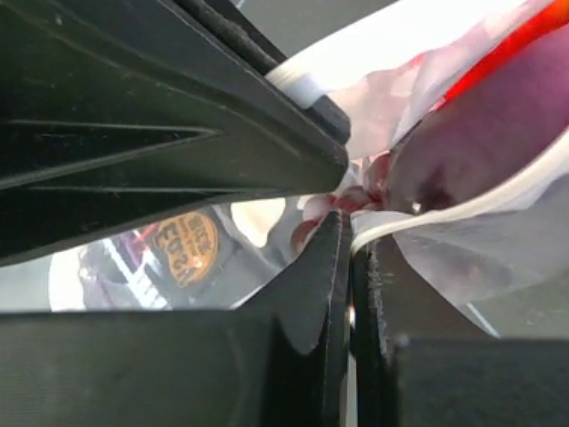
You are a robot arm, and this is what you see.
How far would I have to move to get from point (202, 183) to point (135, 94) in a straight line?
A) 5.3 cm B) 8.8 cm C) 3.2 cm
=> C
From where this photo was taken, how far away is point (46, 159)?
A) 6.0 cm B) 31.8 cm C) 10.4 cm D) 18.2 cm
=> C
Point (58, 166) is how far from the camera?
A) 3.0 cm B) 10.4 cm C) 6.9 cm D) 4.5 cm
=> B
